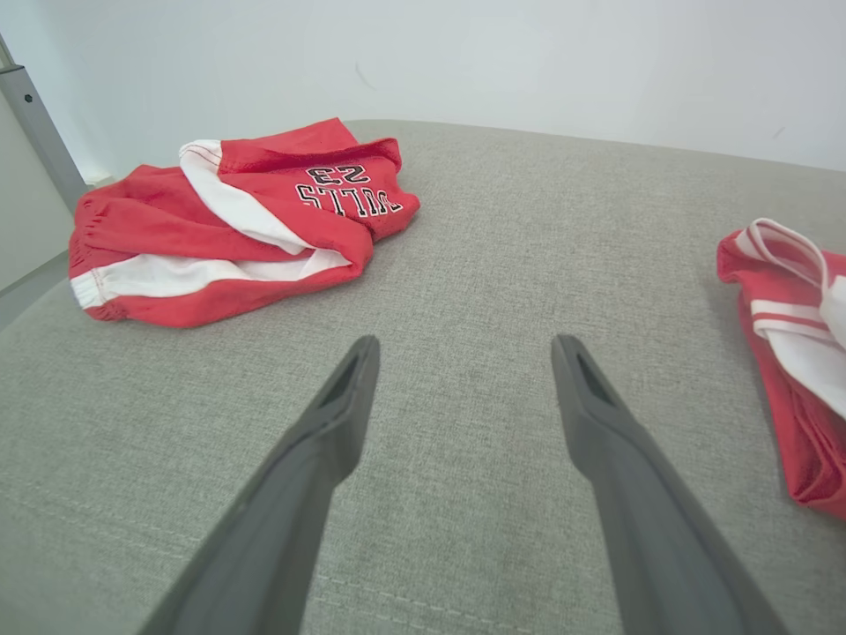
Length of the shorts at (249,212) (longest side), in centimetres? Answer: 19.8 centimetres.
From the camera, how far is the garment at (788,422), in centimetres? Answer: 17.6 centimetres.
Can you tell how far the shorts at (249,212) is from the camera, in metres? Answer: 0.232 metres.
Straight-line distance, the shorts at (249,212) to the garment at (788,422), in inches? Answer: 11.0 inches.
